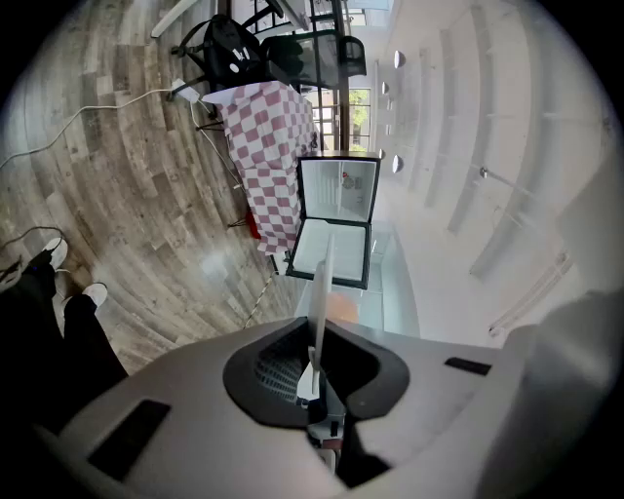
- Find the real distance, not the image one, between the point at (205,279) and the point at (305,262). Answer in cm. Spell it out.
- Ninety-two centimetres.
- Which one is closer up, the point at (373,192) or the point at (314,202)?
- The point at (373,192).
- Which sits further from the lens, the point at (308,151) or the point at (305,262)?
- The point at (308,151).
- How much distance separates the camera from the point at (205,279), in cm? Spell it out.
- One hundred seven centimetres.
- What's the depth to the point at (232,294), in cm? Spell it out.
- One hundred forty-two centimetres.
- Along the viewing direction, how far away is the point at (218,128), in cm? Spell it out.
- Eighty-nine centimetres.
